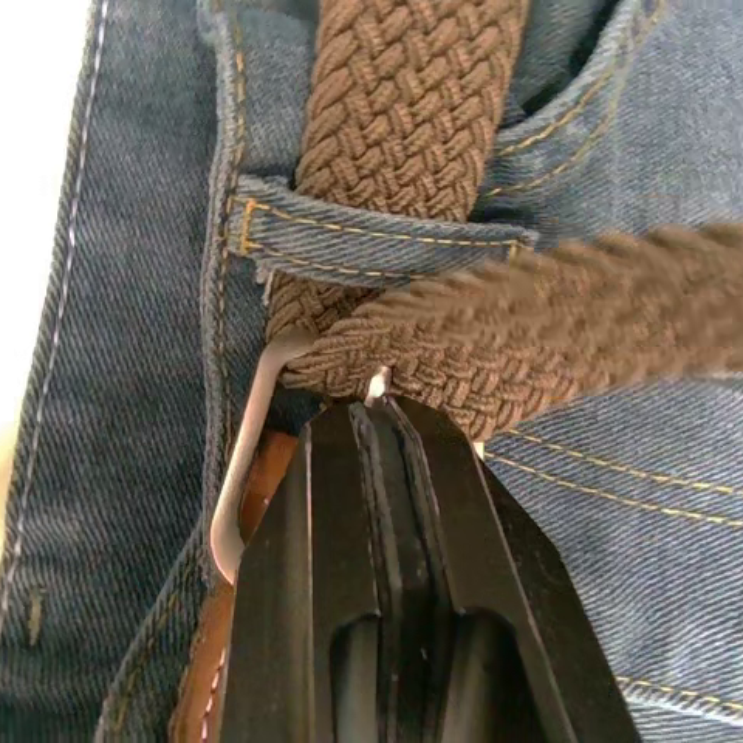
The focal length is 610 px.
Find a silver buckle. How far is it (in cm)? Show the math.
Location: (245, 448)
Edges: (216, 563), (293, 329)
Apparent size = √((293 − 216)² + (563 − 329)²) = 246 px
Actual size ≈ 3.7 cm
Depth = focal length × actual size / apparent size = 610 × 3.7 / 246 = 9.2 cm
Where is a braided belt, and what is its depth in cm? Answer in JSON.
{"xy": [412, 92], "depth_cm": 9.1}
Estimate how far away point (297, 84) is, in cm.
9.7
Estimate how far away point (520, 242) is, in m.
0.099
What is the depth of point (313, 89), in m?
0.094
